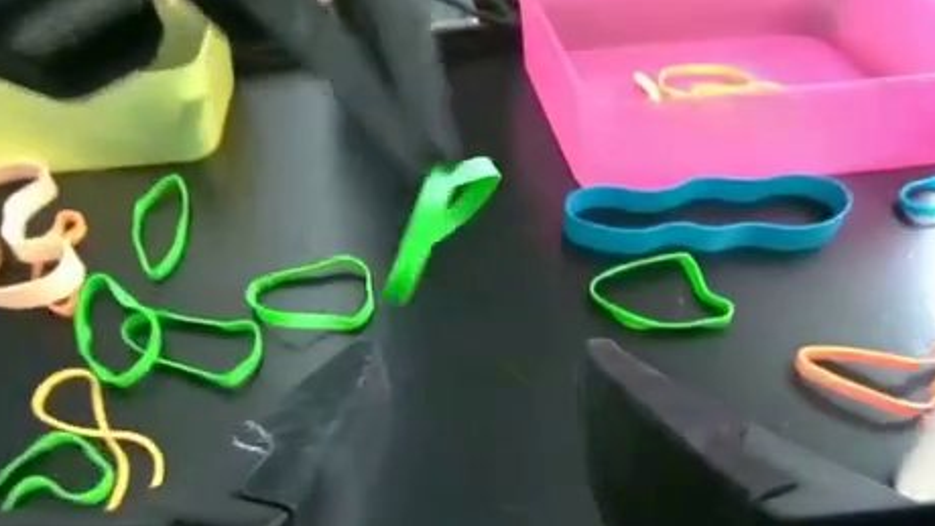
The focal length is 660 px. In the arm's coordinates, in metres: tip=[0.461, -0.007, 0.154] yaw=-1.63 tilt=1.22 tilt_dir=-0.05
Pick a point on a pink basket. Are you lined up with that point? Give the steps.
Pink basket: at (911, 94)
Going straight down, the gripper lands: below the image
Gap right in the image: about 0.244 m
Gap up in the image: about 0.251 m
Image right, in the arm's axes = (cos(yaw), sin(yaw)) = (cos(-1.63), sin(-1.63)) = (-0.059, -0.998)
Image up, in the arm's axes = (-sin(yaw), cos(yaw)) = (0.998, -0.059)
Move = gap right * image right + gap up * image up = 0.244 * (-0.059, -0.998) + 0.251 * (0.998, -0.059) = (0.236, -0.258) m
Goal = tip + move = (0.461, -0.007) + (0.236, -0.258) = (0.697, -0.265) m
Length of the move = sqrt(0.236^2 + (-0.258)^2) = 0.350 m
Lined up (within 0.02 m)? 0.350 >= 0.02, so no
